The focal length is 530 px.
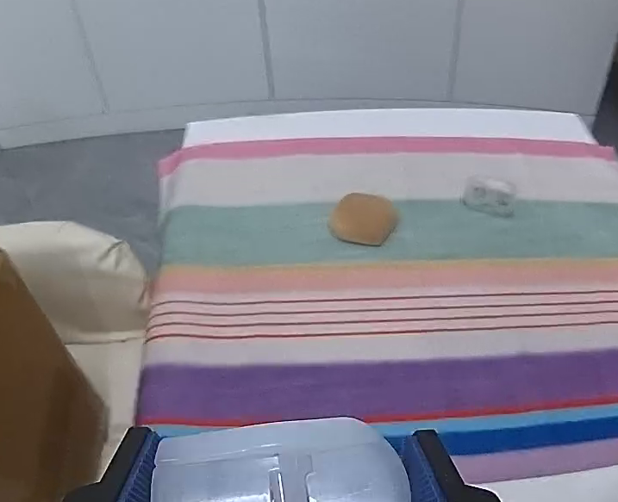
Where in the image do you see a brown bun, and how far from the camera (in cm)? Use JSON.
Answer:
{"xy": [362, 219], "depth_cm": 51.3}

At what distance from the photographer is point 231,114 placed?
1388mm

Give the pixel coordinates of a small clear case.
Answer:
(490, 195)

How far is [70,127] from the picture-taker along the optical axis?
4.640 ft

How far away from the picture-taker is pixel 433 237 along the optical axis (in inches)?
20.35

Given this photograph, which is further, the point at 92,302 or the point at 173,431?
the point at 92,302

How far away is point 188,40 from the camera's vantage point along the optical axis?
122.0 centimetres

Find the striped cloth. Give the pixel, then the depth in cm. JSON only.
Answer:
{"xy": [412, 329], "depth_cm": 44.7}

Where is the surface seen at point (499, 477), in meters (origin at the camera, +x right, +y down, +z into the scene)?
(0.147, 0.167, 0.356)

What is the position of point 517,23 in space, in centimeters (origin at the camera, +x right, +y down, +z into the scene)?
(50.7, -56.0, 113.3)

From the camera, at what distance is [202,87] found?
1.32 meters

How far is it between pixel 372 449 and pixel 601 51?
1.40m

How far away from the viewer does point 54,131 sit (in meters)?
1.42

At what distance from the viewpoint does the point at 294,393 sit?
0.41 meters

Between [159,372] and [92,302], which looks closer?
[159,372]

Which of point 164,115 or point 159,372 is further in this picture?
point 164,115

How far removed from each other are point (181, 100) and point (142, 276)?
0.99 metres

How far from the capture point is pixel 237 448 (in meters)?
0.10

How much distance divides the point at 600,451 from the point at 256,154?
476 millimetres

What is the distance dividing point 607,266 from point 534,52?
90.8 cm
